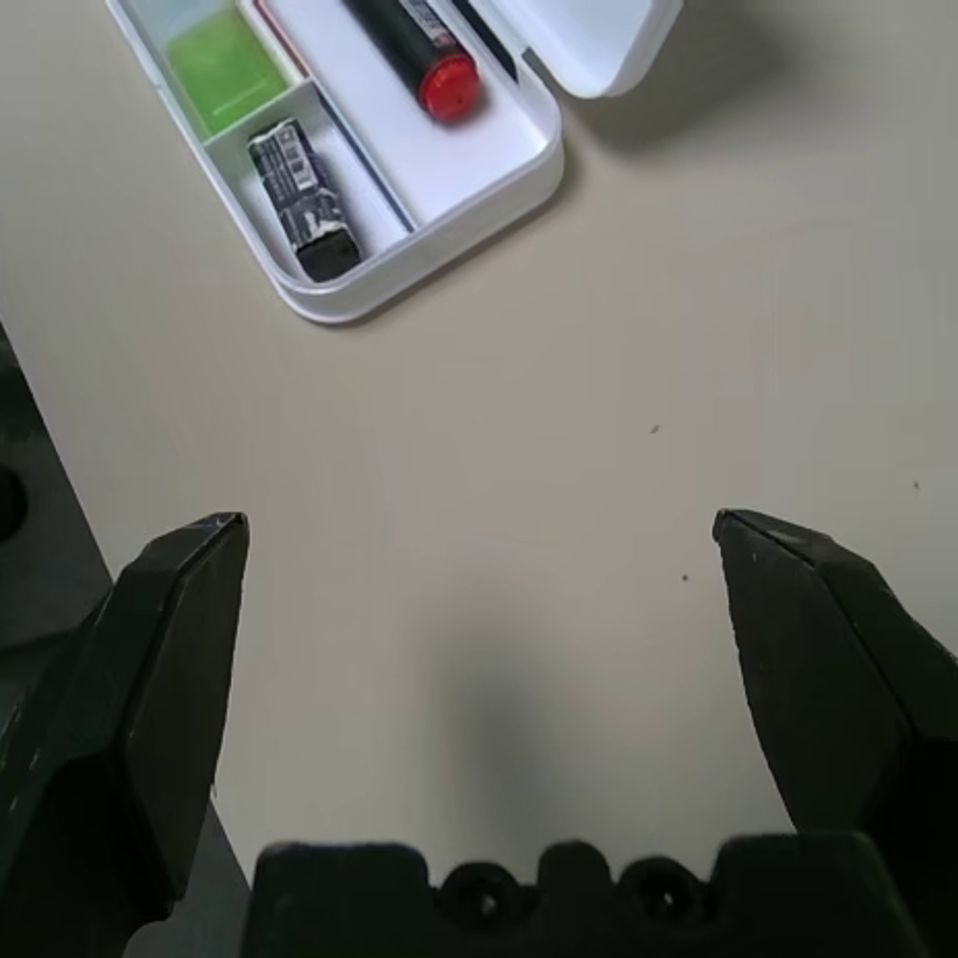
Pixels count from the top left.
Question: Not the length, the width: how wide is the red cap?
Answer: Roughly 0.7 inches.

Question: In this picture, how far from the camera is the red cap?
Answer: Roughly 8.6 inches.

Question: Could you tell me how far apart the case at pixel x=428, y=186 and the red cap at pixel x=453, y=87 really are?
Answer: Roughly 1.1 inches.

